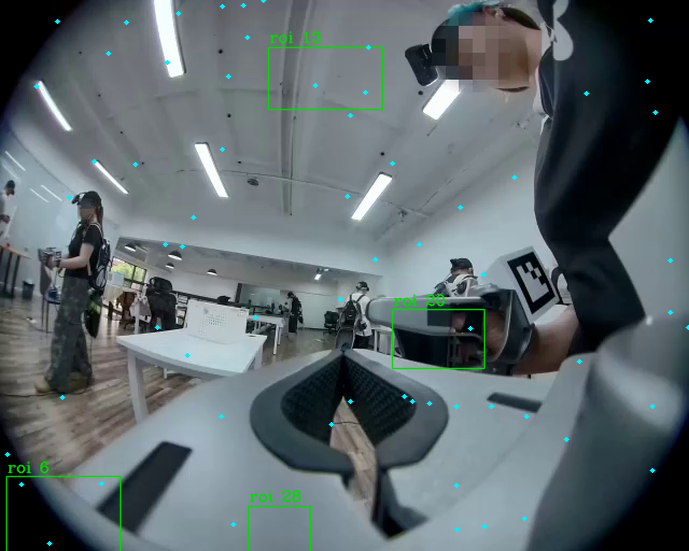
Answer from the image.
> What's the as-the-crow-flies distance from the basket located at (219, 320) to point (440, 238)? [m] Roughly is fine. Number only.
3.3
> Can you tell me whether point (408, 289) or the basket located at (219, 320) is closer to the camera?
basket located at (219, 320)
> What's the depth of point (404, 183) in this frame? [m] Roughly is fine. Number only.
2.7
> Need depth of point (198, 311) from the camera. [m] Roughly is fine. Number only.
0.8
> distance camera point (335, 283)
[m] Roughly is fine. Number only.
6.3
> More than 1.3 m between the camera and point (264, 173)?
Yes
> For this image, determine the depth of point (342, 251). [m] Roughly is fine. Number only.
4.2
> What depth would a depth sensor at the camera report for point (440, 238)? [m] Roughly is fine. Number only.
2.7
